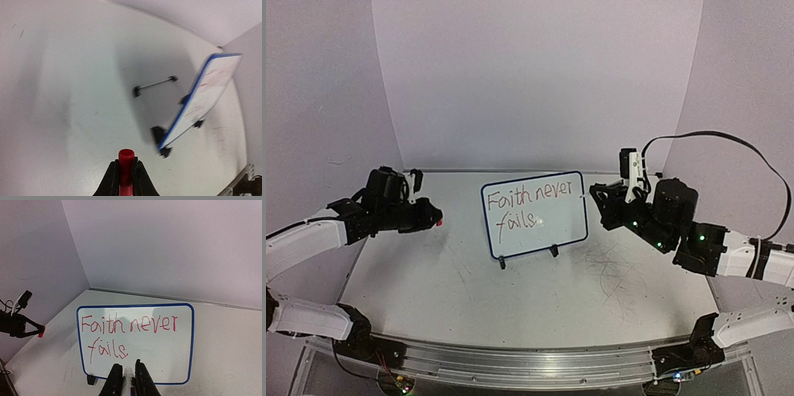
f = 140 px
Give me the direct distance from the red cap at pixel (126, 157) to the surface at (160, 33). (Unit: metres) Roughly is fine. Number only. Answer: 0.46
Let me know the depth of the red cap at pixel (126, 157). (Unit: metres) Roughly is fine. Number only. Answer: 0.09
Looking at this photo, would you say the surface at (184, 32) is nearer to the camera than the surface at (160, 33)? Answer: No
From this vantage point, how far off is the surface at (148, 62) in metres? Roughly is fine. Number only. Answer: 0.37
